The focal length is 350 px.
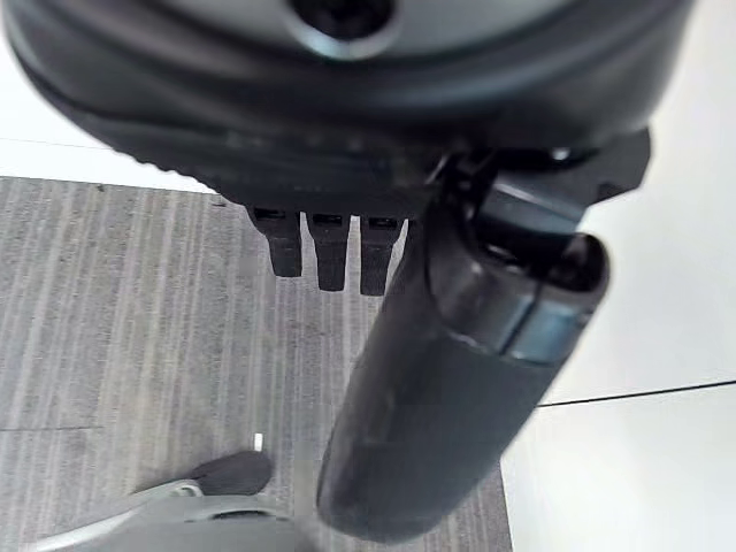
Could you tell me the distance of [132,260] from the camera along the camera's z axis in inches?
24.19

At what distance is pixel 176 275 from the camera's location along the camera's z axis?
2.041ft

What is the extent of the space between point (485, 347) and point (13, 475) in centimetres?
73.5

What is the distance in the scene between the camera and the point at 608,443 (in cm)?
41.9

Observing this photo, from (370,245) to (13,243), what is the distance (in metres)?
0.78

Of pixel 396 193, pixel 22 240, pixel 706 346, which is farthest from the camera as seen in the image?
pixel 22 240

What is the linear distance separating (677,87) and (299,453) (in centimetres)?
67.0

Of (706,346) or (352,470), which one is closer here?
(352,470)

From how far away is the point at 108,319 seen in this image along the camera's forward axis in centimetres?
57.5

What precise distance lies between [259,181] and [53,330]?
0.70m

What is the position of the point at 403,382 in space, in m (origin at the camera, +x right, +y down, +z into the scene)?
(0.003, 0.017, 0.064)

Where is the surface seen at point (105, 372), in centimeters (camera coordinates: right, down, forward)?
(-44.0, 13.0, 54.9)

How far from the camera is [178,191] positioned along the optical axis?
2.216 feet

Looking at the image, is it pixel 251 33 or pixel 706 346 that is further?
pixel 706 346

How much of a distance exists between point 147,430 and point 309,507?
278 millimetres

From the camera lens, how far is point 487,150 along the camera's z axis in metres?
0.05

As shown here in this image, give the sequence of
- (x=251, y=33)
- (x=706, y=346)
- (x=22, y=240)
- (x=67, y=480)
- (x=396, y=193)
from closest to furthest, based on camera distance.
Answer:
(x=251, y=33), (x=396, y=193), (x=706, y=346), (x=67, y=480), (x=22, y=240)

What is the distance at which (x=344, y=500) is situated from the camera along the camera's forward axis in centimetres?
8.6

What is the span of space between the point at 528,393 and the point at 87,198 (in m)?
0.83

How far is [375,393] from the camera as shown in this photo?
0.07 metres

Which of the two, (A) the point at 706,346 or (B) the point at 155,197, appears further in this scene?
(B) the point at 155,197

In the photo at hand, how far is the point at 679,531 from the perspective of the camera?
1.089 ft

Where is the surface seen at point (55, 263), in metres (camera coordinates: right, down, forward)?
(-0.554, -0.043, 0.586)
